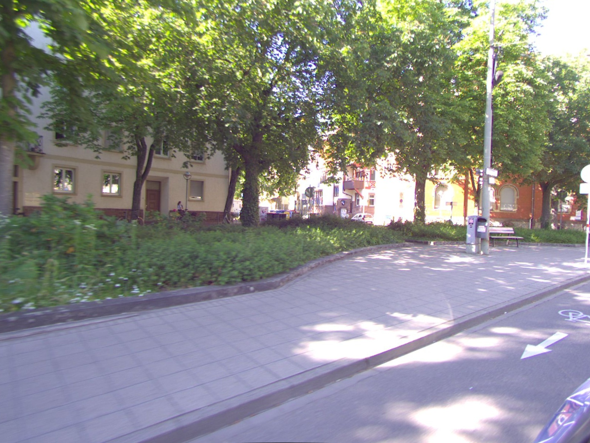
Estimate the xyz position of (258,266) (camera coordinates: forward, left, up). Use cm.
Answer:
(627, 63, -75)

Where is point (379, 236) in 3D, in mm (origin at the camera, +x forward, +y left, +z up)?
(13111, -2986, -520)

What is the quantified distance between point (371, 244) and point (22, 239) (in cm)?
950

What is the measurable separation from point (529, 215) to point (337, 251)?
35512mm

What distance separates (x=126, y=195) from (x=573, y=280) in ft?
82.8

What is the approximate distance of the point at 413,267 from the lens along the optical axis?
8945 mm

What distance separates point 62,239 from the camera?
5225 mm

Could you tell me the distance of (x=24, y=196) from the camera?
20549mm

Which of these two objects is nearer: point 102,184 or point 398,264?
point 398,264

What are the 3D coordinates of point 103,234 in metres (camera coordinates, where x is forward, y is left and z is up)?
(6.18, 3.28, -0.21)

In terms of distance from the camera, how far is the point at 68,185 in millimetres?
23101

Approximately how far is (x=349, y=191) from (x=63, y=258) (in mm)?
56829

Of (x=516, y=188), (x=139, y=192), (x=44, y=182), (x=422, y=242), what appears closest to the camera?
(x=422, y=242)

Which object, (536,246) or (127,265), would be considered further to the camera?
(536,246)

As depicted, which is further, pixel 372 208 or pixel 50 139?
pixel 372 208

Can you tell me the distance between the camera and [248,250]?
616 centimetres

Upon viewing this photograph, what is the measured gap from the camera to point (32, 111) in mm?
6616

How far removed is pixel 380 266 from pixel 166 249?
5065mm

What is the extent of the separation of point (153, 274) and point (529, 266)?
1009 cm

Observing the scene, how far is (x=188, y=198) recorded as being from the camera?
29.3m

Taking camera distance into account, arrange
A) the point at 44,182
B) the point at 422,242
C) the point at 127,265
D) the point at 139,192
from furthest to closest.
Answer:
the point at 139,192
the point at 44,182
the point at 422,242
the point at 127,265

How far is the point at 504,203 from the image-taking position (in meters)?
38.2

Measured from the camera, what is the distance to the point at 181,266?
5758mm
